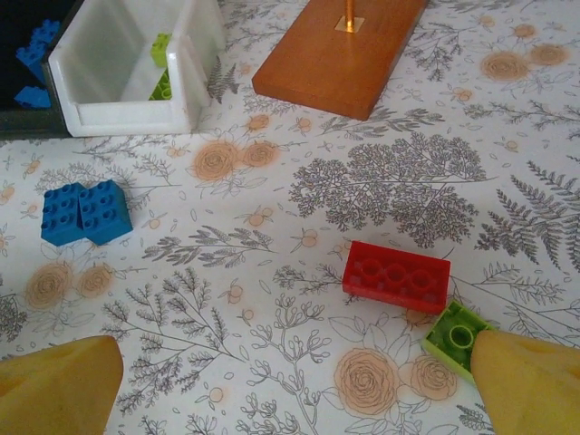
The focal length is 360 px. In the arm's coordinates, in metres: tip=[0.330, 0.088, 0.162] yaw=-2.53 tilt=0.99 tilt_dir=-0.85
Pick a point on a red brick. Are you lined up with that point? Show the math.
Red brick: at (396, 276)
Going straight down, the gripper lands at: (334, 395)
Offset right in the picture: about 0.047 m
Offset up in the picture: about 0.066 m
Picture right, in the arm's axes = (cos(yaw), sin(yaw)) = (cos(-2.53), sin(-2.53)) = (-0.819, -0.574)
Picture up, in the arm's axes = (-sin(yaw), cos(yaw)) = (0.574, -0.819)
Move = offset right * picture right + offset up * picture up = 0.047 * (-0.819, -0.574) + 0.066 * (0.574, -0.819) = (-0.001, -0.081) m
Target = tip + move = (0.330, 0.088) + (-0.001, -0.081) = (0.329, 0.007) m
Distance to move = sqrt((-0.001)^2 + (-0.081)^2) = 0.081 m
Lined up (within 0.02 m)? 0.081 >= 0.02, so no
